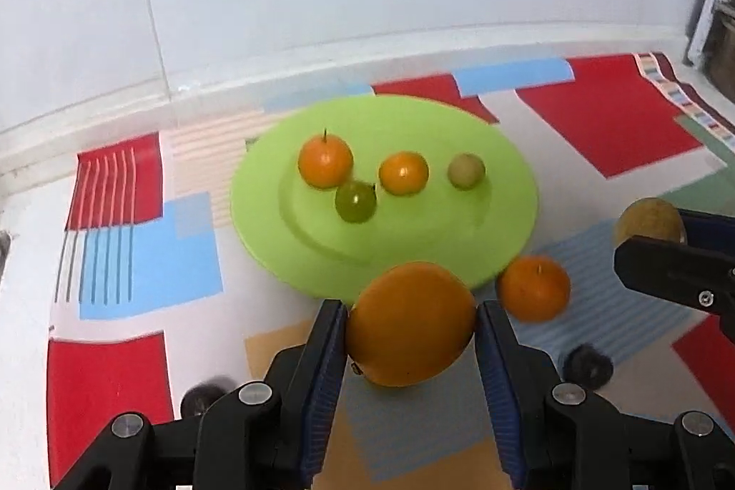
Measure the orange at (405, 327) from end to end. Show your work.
True size: about 3.4 cm
Edges: (362, 371), (455, 278)
Size in pixels = sqrt((455 - 362)^2 + (371 - 278)^2) = 132 px
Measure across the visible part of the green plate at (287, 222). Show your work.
True size: about 21.5 cm
Edges: (232, 215), (532, 176)
Size in pixels = sqrt((532 - 232)^2 + (215 - 176)^2) = 303 px
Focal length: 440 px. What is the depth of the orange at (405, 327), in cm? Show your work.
Distance = focal length * true size / size in pixels = 440 * 3.4 / 132 = 11.3 cm
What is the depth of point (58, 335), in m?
0.196
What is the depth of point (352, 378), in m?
0.219
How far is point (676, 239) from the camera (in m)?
0.133
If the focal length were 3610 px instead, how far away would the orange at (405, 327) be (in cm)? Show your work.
Distance = focal length * true size / size in pixels = 3610 * 3.4 / 132 = 93.0 cm
